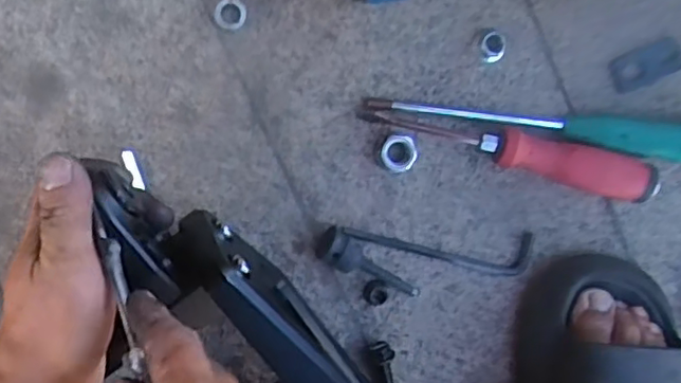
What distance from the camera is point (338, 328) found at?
0.471 m

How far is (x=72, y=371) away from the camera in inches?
11.74

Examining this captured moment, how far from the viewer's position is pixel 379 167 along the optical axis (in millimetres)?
461

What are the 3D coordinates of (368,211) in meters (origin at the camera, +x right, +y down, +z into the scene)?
(0.019, 0.014, 0.464)

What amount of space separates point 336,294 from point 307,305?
0.024m

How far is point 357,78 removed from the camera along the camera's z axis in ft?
1.495

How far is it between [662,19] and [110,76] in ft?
1.263

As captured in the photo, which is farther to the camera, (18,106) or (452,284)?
(452,284)

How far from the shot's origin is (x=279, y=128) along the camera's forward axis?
45.3cm

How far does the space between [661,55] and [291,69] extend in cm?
26.6

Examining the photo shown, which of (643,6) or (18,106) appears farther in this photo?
(643,6)

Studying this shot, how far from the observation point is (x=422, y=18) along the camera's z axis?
45.7cm

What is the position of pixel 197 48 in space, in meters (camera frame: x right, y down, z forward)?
(-0.094, -0.094, 0.441)

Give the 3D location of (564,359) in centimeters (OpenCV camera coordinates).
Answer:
(15.2, 11.4, 45.5)

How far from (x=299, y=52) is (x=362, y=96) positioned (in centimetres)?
5.1

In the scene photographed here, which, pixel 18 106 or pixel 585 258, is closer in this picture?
pixel 18 106

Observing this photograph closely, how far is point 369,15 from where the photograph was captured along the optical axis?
1.482 ft

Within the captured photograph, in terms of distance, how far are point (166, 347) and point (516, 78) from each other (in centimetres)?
31.3

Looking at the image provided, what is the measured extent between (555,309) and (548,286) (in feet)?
0.056

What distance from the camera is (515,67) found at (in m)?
0.468

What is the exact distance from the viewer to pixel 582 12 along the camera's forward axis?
47.1 centimetres
